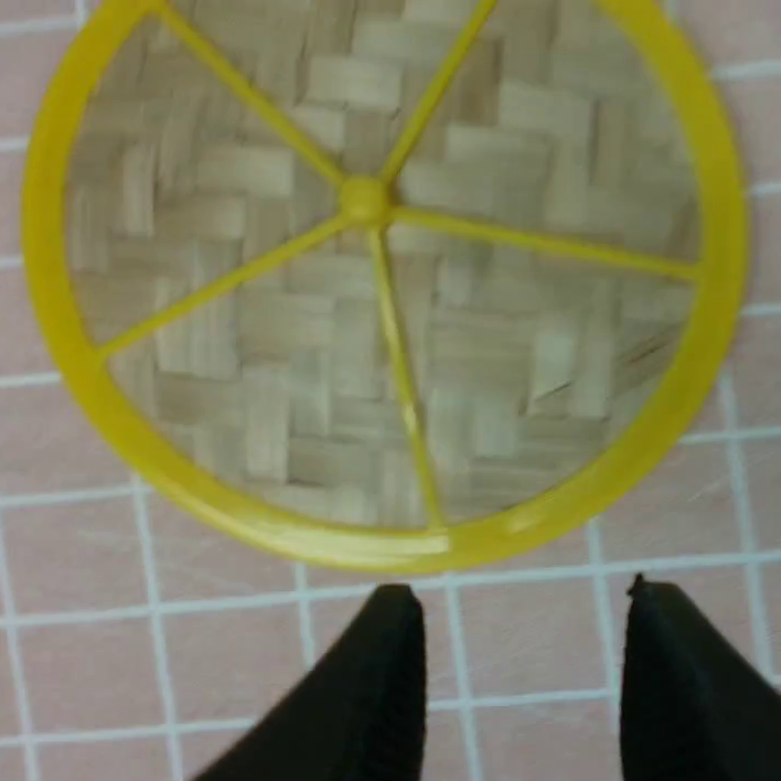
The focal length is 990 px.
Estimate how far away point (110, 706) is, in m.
0.32
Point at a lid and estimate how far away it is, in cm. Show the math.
Location: (368, 332)
Edges: (29, 286), (744, 286)
Apparent size = 744 - 29 = 715 px
Real size ≈ 21.3 cm
Distance from the camera = focal length · real size / apparent size = 990 · 21.3 / 715 = 29.5 cm
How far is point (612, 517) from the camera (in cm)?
31.0
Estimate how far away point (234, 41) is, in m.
0.29
